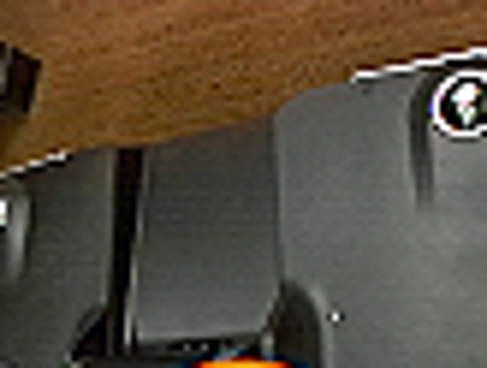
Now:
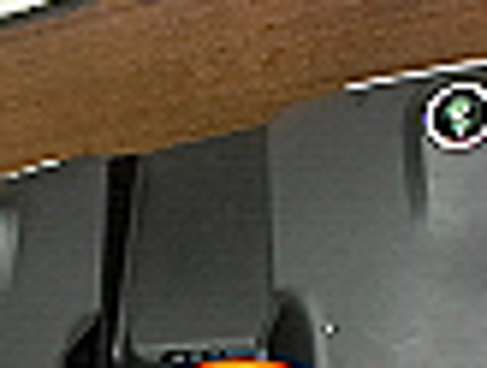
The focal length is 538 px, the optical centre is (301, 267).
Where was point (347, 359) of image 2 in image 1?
[353, 347]
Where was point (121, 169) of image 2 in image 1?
[128, 162]
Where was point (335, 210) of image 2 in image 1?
[341, 200]
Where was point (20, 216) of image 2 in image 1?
[27, 210]
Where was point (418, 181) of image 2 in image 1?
[424, 169]
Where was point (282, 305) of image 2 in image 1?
[288, 295]
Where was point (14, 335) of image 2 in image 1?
[24, 326]
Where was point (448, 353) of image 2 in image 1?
[455, 340]
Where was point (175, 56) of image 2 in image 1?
[180, 48]
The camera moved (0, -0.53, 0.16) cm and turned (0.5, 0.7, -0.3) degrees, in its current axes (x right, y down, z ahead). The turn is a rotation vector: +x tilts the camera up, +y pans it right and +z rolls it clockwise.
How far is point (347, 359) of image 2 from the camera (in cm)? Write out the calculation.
In image 1: (353, 347)
Lens distortion: small
With the camera's turn undone = (353, 347) rotated by (-0.5, -0.7, 0.3) degrees = (346, 352)
Disparity in y = 352 - 359 = -7 px, too small to triangulate
Depth by eye ≈ 43.3 cm
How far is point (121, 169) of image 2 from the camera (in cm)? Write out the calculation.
In image 1: (128, 162)
Lens distortion: small
With the camera's turn undone = (128, 162) rotated by (-0.5, -0.7, 0.3) degrees = (122, 166)
Disparity in y = 166 - 169 = -3 px, too small to triangulate
Depth by eye ≈ 59.5 cm
